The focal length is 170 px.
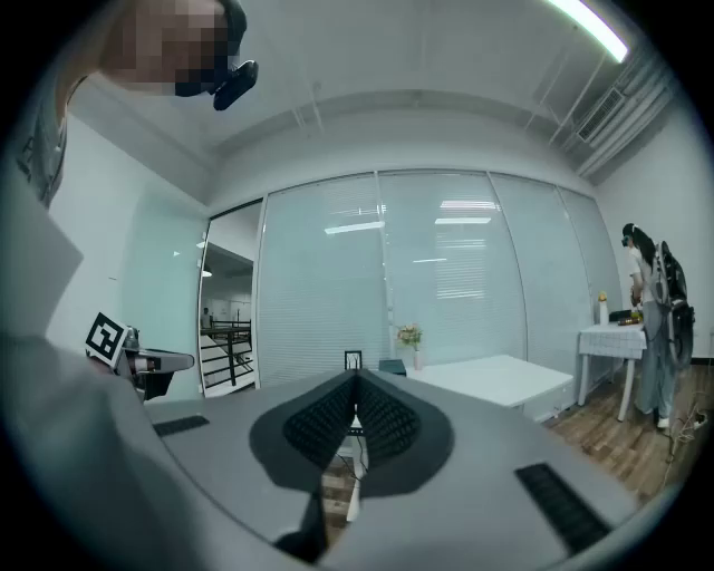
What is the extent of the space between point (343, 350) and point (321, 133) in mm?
2349

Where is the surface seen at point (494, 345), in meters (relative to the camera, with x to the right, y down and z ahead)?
(0.987, 0.432, 0.994)

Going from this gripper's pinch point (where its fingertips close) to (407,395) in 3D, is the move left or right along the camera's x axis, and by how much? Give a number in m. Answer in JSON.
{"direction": "right", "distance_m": 0.030}

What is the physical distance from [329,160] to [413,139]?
914 millimetres

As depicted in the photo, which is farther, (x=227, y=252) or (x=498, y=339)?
(x=227, y=252)

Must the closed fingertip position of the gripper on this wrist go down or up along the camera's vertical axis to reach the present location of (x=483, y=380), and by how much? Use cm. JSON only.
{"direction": "down", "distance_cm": 42.8}

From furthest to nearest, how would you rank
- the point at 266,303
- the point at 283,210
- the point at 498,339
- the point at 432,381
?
the point at 283,210 → the point at 266,303 → the point at 498,339 → the point at 432,381

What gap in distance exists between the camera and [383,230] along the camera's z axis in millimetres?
1261

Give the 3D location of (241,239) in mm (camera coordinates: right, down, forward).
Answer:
(-1788, -712, 2194)

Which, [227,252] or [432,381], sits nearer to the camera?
[432,381]

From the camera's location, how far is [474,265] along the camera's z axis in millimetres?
1118

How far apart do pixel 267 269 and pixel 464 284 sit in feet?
5.186

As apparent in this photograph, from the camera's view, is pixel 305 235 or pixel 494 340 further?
pixel 305 235

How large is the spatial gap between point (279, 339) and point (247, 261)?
208.5cm

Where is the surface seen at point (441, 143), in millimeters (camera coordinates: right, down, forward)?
(868, -1520, 1359)

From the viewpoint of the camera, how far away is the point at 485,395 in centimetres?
53.5

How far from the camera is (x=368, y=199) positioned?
52.46 inches

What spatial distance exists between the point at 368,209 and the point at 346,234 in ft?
0.958

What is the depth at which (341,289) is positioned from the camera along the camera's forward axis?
1.226 metres

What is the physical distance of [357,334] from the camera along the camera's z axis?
3.799 ft

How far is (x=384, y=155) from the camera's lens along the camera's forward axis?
1394 millimetres

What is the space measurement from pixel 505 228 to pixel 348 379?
5.650 feet

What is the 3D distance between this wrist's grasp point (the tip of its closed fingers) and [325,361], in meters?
1.181

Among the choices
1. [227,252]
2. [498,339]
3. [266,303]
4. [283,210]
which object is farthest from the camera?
[227,252]

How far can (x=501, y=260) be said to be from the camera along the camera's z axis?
109.2cm

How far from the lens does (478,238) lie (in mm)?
1151

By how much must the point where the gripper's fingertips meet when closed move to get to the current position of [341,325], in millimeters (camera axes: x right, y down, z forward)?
(-119, 227, 1076)
